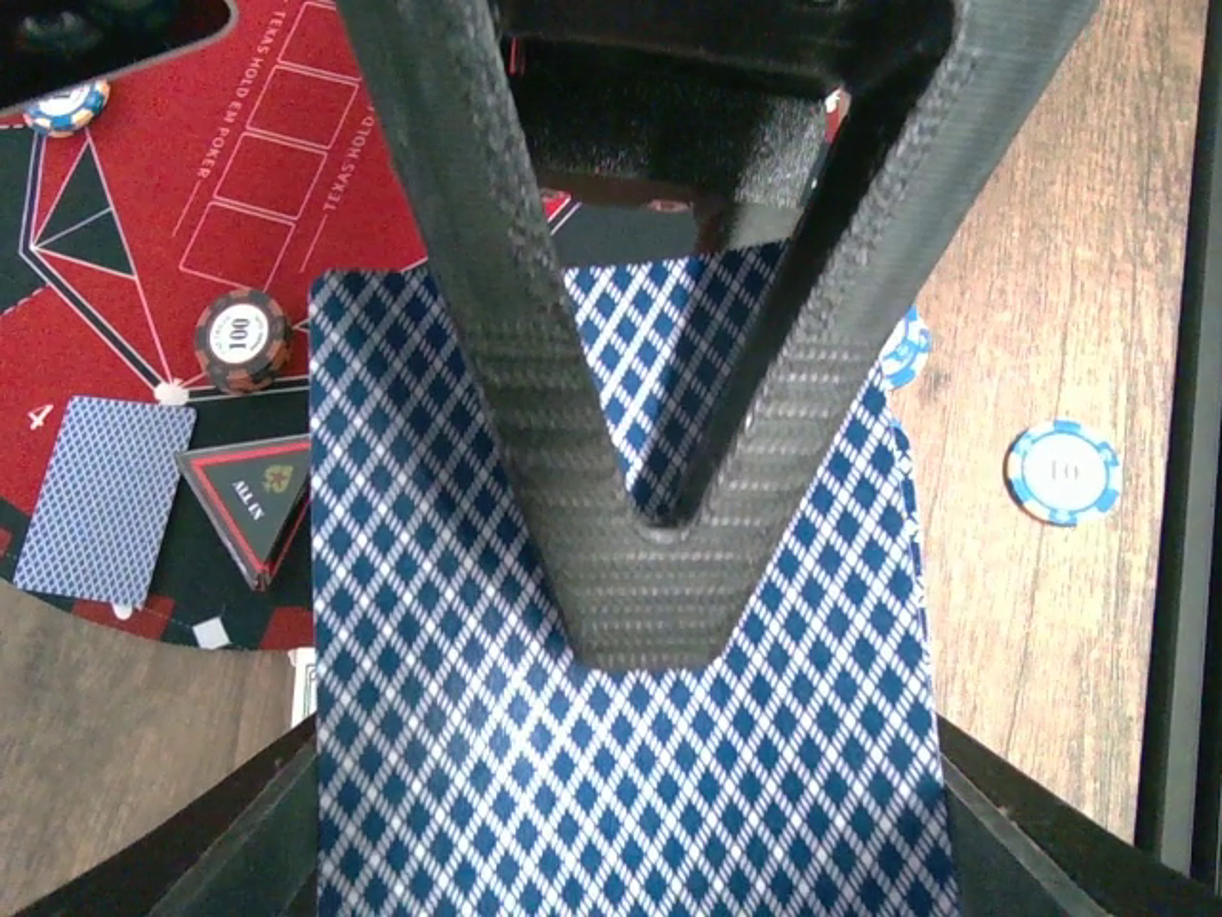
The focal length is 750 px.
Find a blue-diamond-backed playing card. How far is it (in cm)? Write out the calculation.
Pixel: (100, 520)
Edge pixels: (77, 596), (131, 402)
Size in pixels = √((131 − 77)² + (596 − 402)²) = 201 px
True size ≈ 8.4 cm
Depth = focal length × true size / size in pixels = 750 × 8.4 / 201 = 31.3 cm
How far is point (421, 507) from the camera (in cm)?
7.7
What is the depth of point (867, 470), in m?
0.075
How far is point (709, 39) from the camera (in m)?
0.069
